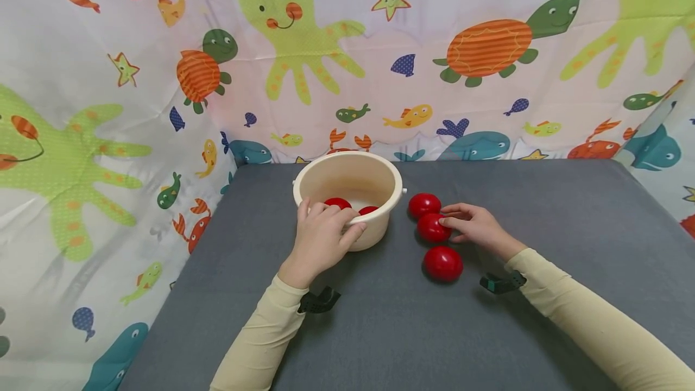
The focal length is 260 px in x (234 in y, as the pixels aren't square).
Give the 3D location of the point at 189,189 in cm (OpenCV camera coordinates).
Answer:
(-34.3, -1.4, 57.7)

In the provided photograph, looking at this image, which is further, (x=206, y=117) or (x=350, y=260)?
(x=206, y=117)

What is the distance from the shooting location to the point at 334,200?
57.7 centimetres

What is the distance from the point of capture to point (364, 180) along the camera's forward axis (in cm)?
59.2

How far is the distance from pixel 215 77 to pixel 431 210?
0.584 metres

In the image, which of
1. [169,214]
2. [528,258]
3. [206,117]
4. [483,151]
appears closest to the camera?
[528,258]

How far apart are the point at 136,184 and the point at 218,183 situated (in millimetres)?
230

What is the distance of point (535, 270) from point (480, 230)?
0.313 feet

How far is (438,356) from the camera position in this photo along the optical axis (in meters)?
0.403

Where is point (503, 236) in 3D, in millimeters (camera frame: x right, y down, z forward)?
(254, 74, 424)

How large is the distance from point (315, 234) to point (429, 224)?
0.854 ft

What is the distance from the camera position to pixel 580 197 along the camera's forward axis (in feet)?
1.936

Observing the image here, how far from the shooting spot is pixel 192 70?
562 millimetres

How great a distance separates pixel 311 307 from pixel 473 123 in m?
0.568

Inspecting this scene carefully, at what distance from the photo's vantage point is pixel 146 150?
0.455 meters

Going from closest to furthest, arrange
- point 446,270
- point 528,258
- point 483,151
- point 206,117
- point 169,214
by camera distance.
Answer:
point 528,258 < point 446,270 < point 169,214 < point 206,117 < point 483,151

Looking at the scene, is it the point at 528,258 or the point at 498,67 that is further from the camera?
the point at 498,67

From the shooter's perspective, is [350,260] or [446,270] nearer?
[446,270]

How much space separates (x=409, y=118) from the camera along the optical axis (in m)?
0.629

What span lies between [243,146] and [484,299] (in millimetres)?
717

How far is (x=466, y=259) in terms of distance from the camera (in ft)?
1.692

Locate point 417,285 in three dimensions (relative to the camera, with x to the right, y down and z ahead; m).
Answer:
(0.131, 0.183, 0.486)

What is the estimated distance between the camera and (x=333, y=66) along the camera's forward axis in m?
0.548
